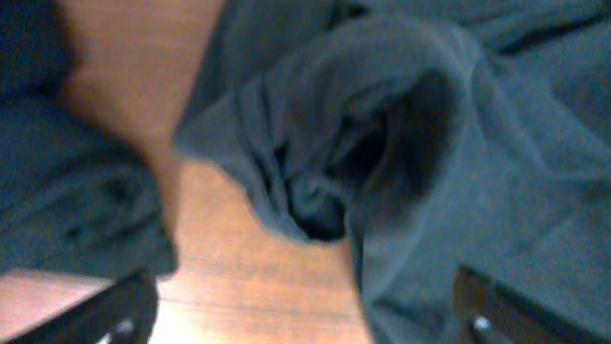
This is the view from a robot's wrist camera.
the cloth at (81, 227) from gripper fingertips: 16.8 centimeters
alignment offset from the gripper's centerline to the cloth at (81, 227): left: 13.9 centimeters, down: 4.2 centimeters
